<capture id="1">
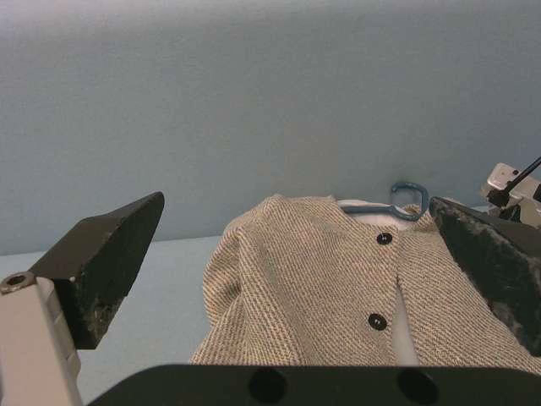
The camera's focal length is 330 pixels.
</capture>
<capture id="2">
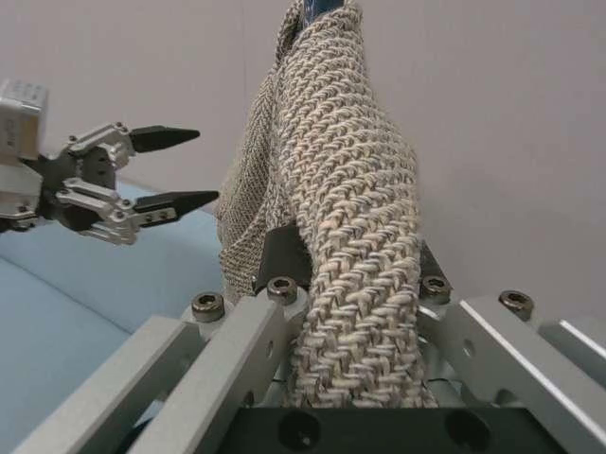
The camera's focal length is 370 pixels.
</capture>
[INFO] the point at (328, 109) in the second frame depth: 149 millimeters
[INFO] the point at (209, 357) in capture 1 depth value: 271 millimeters
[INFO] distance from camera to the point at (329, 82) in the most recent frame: 156 millimeters
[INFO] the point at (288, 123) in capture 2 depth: 155 millimeters
